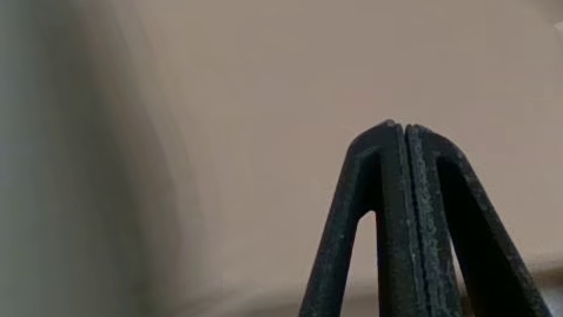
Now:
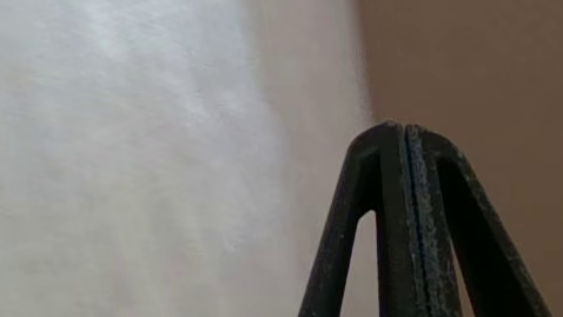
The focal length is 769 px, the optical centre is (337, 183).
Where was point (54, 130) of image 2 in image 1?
out of view
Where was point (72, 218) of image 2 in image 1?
out of view
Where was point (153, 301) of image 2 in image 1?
out of view
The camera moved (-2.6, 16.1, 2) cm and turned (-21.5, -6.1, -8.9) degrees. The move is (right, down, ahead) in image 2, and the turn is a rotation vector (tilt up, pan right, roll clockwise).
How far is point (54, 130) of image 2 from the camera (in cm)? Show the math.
Same point in image 1: out of view, so can't triangulate
Depth: about 24.3 cm
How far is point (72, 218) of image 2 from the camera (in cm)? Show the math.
Same point in image 1: out of view, so can't triangulate
Depth: about 25.0 cm
